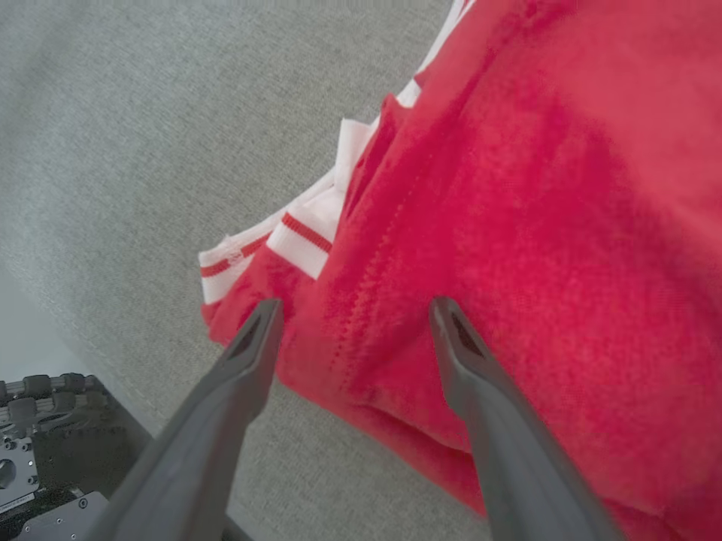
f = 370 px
Query: Quick check: how far is the surface at (253, 147) from the folded red jersey at (564, 226)? Measure in centimeters. Round it. Number only.
Result: 12
Query: Quick check: how far is the surface at (647, 38) from the surface at (29, 298)? Measure in centimeters. Round it. Number only.
Result: 26
Query: Quick check: how far is the surface at (674, 413) from the surface at (126, 134)? Measure in centimeters. Round it. Number only.
Result: 22
